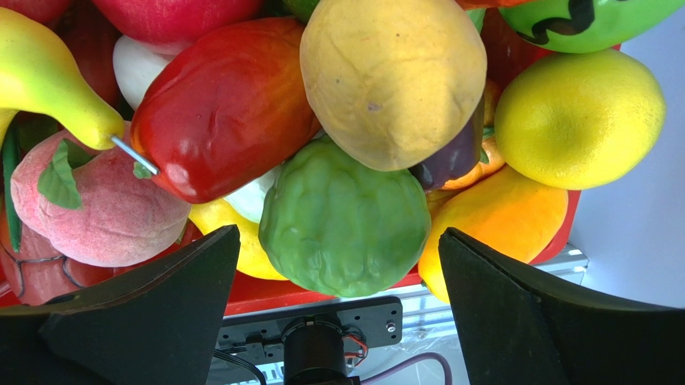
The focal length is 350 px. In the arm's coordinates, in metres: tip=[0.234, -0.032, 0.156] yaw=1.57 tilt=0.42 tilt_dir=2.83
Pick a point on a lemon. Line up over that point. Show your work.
Lemon: at (579, 116)
Where the gripper would land: (336, 231)
Offset right in the image ≈ 0.120 m
Offset up in the image ≈ 0.039 m
Image right, in the arm's axes = (cos(yaw), sin(yaw)) = (cos(1.57), sin(1.57)) = (0.001, 1.000)
Image up, in the arm's axes = (-sin(yaw), cos(yaw)) = (-1.000, 0.001)
Move = offset right × image right + offset up × image up = 0.120 × (0.001, 1.000) + 0.039 × (-1.000, 0.001) = (-0.039, 0.120) m
New position = tip + move = (0.234, -0.032) + (-0.039, 0.120) = (0.195, 0.088) m
Length of the move = √((-0.039)² + 0.120²) = 0.126 m
Lined up already (within 0.02 m)? 0.126 ≥ 0.02, so no
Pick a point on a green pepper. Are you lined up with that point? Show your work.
Green pepper: at (345, 216)
Where the gripper would land: (336, 231)
Offset right in the image ≈ 0.002 m
Offset up in the image ≈ 0.016 m
Image right, in the arm's axes = (cos(yaw), sin(yaw)) = (cos(1.57), sin(1.57)) = (0.001, 1.000)
Image up, in the arm's axes = (-sin(yaw), cos(yaw)) = (-1.000, 0.001)
Move = offset right × image right + offset up × image up = 0.002 × (0.001, 1.000) + 0.016 × (-1.000, 0.001) = (-0.016, 0.002) m
New position = tip + move = (0.234, -0.032) + (-0.016, 0.002) = (0.218, -0.030) m
Length of the move = √((-0.016)² + 0.002²) = 0.016 m
Lined up (within 0.02 m)? 0.016 < 0.02, so yes
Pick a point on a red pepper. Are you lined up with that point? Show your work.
Red pepper: at (225, 104)
Where the gripper would land: (336, 231)
Offset right in the image ≈ -0.038 m
Offset up in the image ≈ 0.056 m
Image right, in the arm's axes = (cos(yaw), sin(yaw)) = (cos(1.57), sin(1.57)) = (0.001, 1.000)
Image up, in the arm's axes = (-sin(yaw), cos(yaw)) = (-1.000, 0.001)
Move = offset right × image right + offset up × image up = -0.038 × (0.001, 1.000) + 0.056 × (-1.000, 0.001) = (-0.056, -0.038) m
New position = tip + move = (0.234, -0.032) + (-0.056, -0.038) = (0.178, -0.070) m
Length of the move = √((-0.056)² + (-0.038)²) = 0.068 m
Lined up (within 0.02 m)? 0.068 ≥ 0.02, so no
